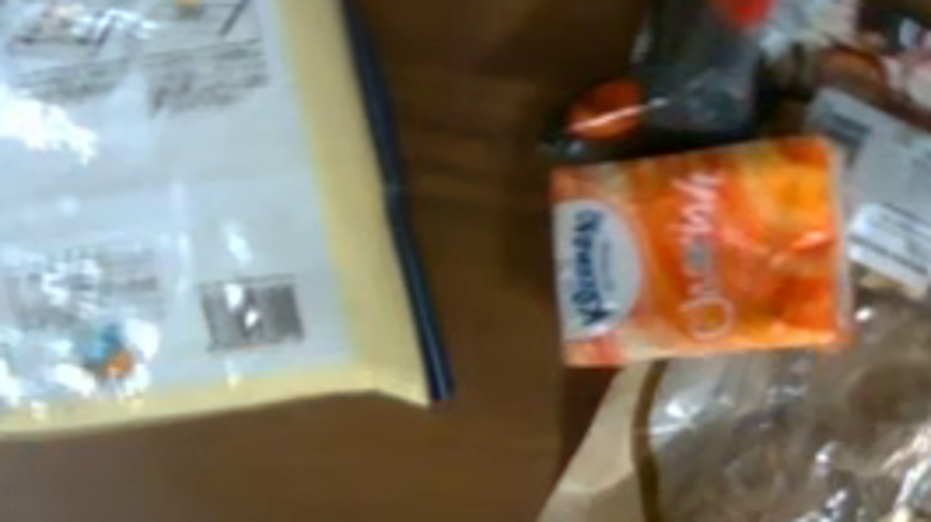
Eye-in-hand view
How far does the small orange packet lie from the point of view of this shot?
about 28.6 centimeters
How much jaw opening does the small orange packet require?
about 5.0 centimeters
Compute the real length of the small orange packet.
about 7.3 centimeters
